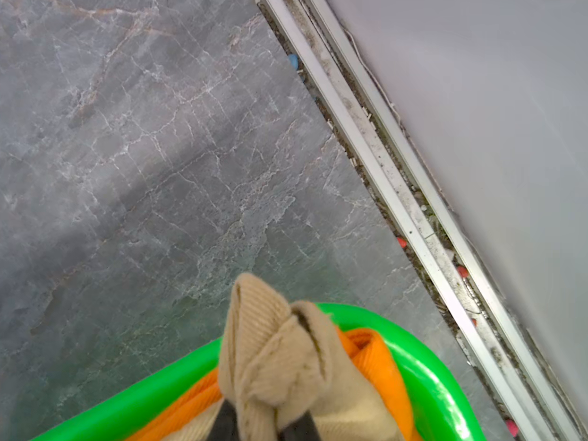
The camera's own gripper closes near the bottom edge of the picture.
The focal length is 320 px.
Estimate the left/right move needed to align the gripper with the bright green shallow plastic basket at pixel (438, 397).
A) left by 7 cm B) right by 7 cm

B) right by 7 cm

how much further forward from fingertips to the bright green shallow plastic basket at pixel (438, 397)

2 cm.

